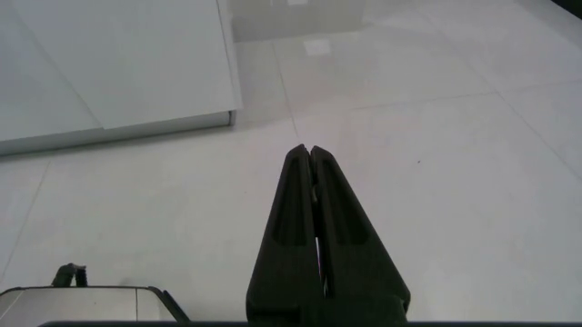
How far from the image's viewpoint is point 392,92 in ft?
3.404

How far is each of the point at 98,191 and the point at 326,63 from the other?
908 millimetres

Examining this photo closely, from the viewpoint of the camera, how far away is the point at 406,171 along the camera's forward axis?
32.76 inches

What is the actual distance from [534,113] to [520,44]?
0.441m

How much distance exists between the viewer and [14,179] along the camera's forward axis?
880mm

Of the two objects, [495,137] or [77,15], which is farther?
[495,137]

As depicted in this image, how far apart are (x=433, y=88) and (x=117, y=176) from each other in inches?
42.77

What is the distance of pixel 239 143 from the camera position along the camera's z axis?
92.4cm

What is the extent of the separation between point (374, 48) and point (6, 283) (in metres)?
1.382

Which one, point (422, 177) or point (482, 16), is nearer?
point (422, 177)

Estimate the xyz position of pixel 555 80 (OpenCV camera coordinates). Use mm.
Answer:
(968, -308, 1049)

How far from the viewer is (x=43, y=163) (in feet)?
2.990

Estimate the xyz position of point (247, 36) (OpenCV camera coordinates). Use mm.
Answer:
(-179, -557, 1270)

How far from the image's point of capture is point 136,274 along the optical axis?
27.33 inches

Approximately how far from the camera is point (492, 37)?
1.233m

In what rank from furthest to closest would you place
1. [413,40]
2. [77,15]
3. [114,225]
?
1. [413,40]
2. [114,225]
3. [77,15]

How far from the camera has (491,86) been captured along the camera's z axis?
1.038 metres

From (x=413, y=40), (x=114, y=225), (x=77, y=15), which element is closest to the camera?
(x=77, y=15)

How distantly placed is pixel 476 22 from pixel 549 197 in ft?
3.066

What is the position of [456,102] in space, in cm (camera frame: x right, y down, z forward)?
(57.3, -21.5, 99.6)

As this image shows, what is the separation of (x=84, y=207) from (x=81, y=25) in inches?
18.80

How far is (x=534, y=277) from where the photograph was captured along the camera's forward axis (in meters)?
0.647

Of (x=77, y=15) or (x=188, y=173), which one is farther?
(x=188, y=173)
